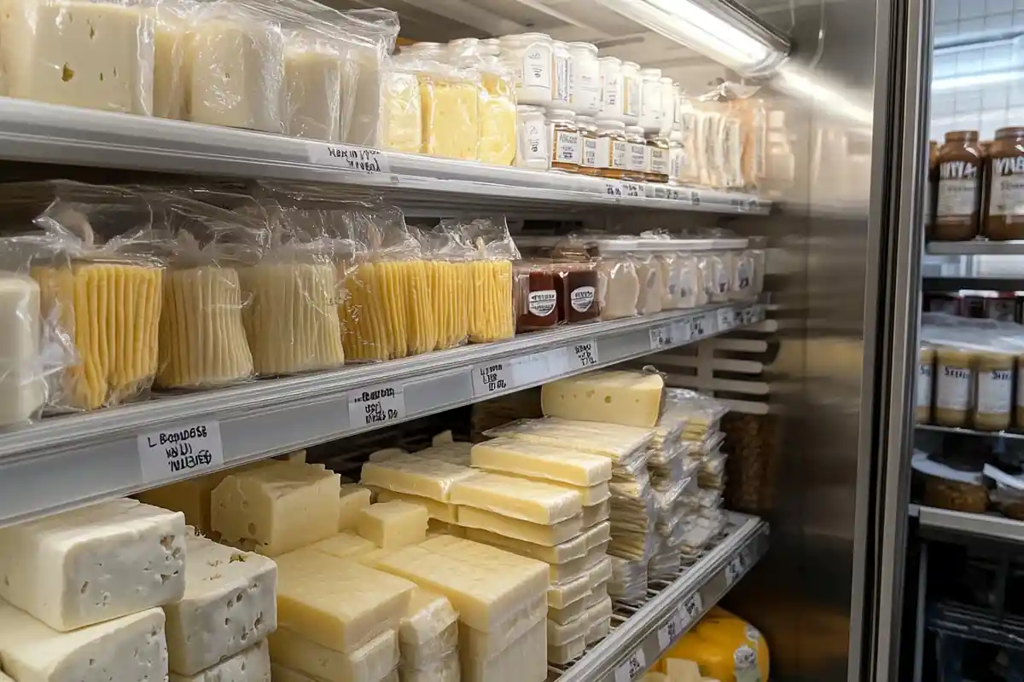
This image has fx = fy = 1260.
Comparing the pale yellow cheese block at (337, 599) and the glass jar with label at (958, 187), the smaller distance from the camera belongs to the pale yellow cheese block.
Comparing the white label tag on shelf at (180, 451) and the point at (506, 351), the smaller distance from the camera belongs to the white label tag on shelf at (180, 451).
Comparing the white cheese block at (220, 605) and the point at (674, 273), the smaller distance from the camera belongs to the white cheese block at (220, 605).
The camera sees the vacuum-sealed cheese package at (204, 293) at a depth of 100 centimetres.
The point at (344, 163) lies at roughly 105 centimetres from the camera.
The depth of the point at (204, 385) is 100 centimetres.
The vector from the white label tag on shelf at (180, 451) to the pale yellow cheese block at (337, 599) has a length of 25 centimetres.
